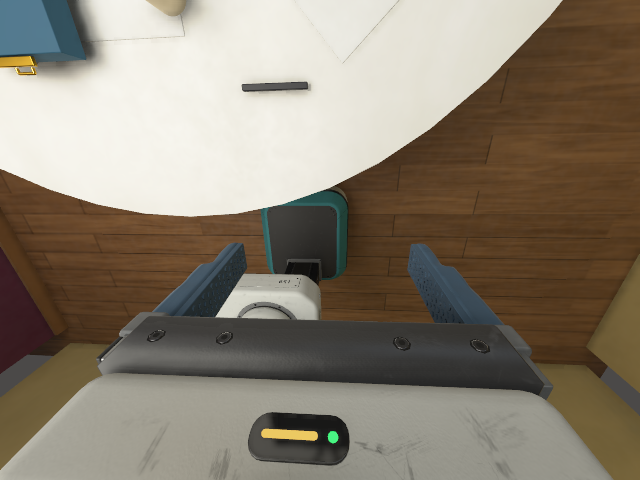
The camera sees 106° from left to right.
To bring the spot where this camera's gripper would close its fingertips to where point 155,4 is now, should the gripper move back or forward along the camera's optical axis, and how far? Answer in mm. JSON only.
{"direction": "forward", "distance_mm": 297}

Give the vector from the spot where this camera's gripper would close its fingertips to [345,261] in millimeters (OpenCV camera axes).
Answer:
(136, 107, 1154)

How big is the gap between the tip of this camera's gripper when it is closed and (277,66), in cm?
55.0

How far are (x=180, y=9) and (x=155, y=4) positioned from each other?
5.0cm

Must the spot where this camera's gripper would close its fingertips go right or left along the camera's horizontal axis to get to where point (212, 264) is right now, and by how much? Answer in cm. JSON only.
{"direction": "left", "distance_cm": 6.4}

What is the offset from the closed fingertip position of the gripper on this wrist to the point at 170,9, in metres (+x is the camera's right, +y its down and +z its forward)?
(-0.305, -0.475, 0.319)

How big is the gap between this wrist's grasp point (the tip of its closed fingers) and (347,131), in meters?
0.497

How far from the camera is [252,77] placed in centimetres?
54.4

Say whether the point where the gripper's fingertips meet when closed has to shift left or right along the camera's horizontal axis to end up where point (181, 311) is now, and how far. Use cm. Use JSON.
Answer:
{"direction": "left", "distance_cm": 6.2}

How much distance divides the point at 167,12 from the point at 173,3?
0.029 meters

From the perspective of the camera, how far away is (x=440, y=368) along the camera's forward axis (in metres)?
0.059

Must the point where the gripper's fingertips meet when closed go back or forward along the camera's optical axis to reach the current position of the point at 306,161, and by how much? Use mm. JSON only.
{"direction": "forward", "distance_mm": 446}

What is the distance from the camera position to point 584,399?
5.044ft

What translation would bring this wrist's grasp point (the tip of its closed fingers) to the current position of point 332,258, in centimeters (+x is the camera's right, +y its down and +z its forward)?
(6.1, 8.5, 108.2)

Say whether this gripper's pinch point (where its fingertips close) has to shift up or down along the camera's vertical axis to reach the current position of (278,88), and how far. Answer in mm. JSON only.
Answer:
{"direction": "up", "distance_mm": 350}

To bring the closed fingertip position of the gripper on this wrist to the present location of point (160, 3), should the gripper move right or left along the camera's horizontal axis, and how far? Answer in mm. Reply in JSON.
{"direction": "left", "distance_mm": 309}

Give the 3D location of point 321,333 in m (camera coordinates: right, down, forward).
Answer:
(0.000, 0.027, 0.070)

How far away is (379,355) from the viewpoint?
0.207ft

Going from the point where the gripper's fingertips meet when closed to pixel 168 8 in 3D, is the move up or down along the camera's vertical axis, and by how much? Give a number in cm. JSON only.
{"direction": "up", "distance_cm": 47.3}
